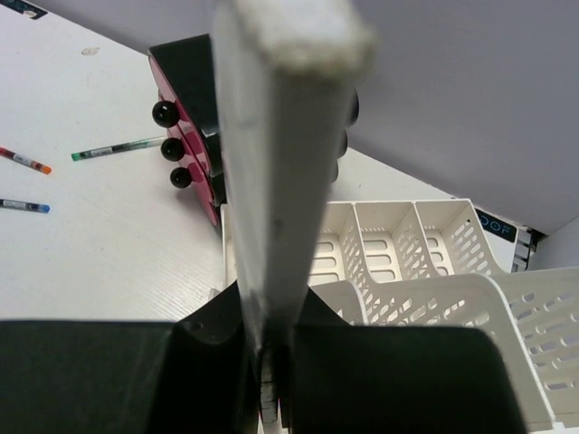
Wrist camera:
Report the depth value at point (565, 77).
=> Its depth is about 0.398 meters.
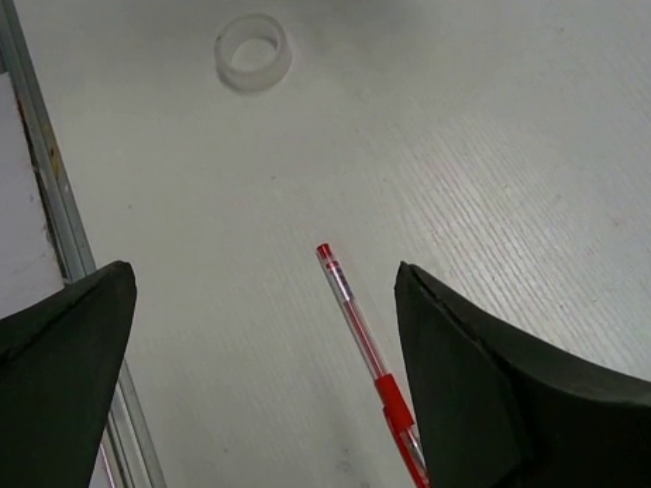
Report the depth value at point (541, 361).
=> Its depth is about 0.088 meters.
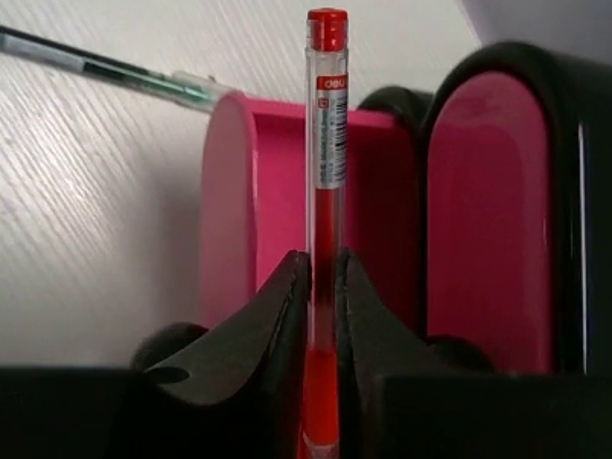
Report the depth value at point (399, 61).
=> Its depth is about 0.342 meters.
